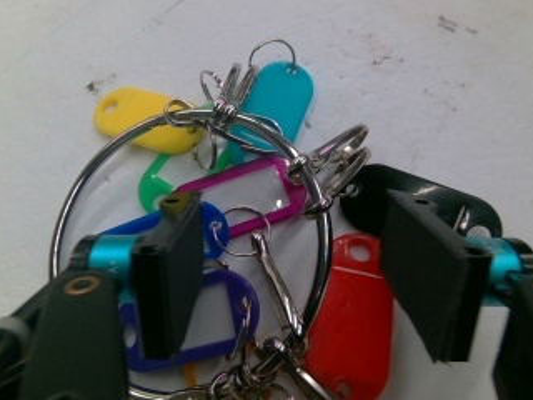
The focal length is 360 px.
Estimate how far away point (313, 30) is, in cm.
14.8
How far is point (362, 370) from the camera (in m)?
0.096
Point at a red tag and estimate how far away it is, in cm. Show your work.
Pixel: (347, 357)
Endpoints: (318, 313), (391, 319)
Apparent size = √((391 − 318)² + (319 − 313)²) = 73 px
Physical size ≈ 2.0 cm
Depth = focal length × physical size ÷ apparent size = 360 × 2.0 ÷ 73 = 9.9 cm
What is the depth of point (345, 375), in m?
0.095
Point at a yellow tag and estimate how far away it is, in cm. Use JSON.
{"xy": [129, 104], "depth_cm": 13.8}
